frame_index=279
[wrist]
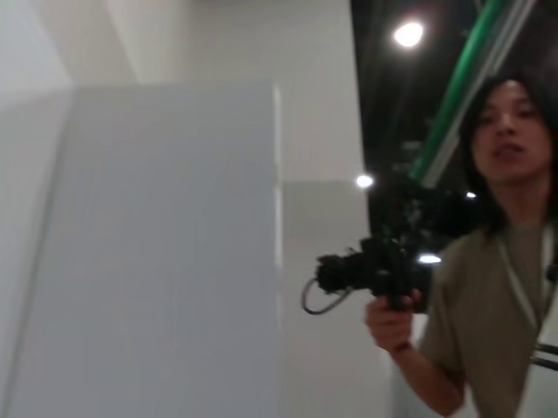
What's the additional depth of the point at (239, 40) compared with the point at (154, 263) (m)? 1.47 meters
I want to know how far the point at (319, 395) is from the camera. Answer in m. 1.65 meters
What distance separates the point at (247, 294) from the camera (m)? 0.80 meters
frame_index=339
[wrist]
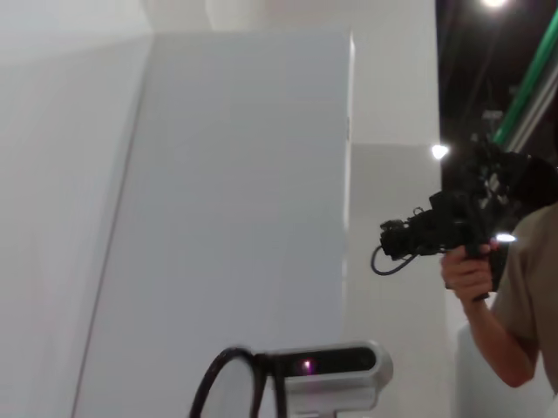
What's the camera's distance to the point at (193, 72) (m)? 0.98 meters
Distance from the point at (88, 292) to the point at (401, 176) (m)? 1.35 meters
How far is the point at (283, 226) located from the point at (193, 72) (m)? 0.36 meters
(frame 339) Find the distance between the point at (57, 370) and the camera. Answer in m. 0.73 meters
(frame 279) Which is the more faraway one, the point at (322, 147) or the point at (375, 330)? the point at (322, 147)
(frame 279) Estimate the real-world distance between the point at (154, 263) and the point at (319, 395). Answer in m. 1.01 meters
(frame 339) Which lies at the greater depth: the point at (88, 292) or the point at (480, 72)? the point at (480, 72)
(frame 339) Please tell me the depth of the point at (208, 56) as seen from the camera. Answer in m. 0.99 meters
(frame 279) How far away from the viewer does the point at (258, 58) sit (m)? 2.25 meters
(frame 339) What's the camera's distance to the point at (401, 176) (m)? 1.91 meters
